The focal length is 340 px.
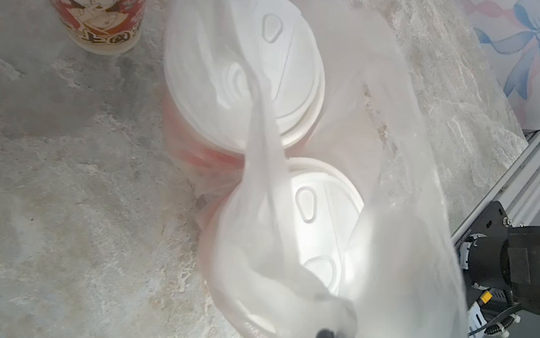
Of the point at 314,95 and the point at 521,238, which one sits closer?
the point at 314,95

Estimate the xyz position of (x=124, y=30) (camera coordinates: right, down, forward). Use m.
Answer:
(-0.111, -0.105, 0.296)

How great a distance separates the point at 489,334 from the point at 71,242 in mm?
494

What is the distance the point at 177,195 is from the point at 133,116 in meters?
0.076

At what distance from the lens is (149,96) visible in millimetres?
340

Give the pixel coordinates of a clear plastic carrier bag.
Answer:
(392, 136)

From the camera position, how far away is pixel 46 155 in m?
0.312

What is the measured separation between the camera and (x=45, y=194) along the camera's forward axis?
1.013 ft

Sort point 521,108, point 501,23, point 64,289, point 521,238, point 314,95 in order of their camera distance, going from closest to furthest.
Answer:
point 314,95, point 64,289, point 521,238, point 501,23, point 521,108

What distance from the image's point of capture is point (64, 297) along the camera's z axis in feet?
0.996

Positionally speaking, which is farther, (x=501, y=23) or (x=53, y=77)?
(x=501, y=23)

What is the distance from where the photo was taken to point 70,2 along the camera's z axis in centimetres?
25.2

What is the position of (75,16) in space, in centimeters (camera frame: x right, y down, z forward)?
(-13.4, -10.3, 27.0)

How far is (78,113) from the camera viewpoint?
32.2cm

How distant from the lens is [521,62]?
0.526 metres

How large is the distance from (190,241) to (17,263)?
0.117m

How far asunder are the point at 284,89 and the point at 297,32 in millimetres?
33

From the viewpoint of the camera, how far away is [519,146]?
51.5cm
